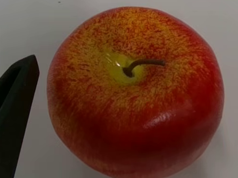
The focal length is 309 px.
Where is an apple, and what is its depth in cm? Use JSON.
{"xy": [135, 93], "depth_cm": 12.0}
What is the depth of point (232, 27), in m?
0.222
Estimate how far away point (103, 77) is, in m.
0.125
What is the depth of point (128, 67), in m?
0.126
